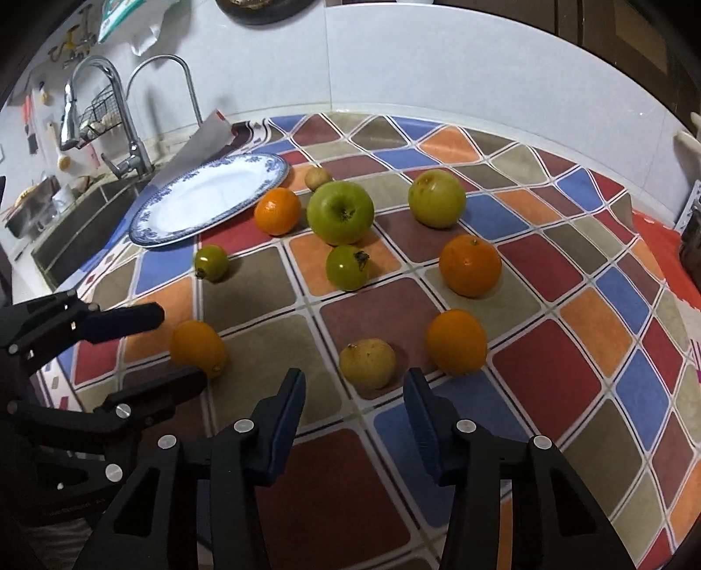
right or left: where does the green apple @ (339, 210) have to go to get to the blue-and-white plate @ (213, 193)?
left
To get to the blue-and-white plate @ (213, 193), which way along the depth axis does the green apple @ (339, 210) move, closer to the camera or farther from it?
farther
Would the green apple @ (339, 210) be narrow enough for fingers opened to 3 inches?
yep
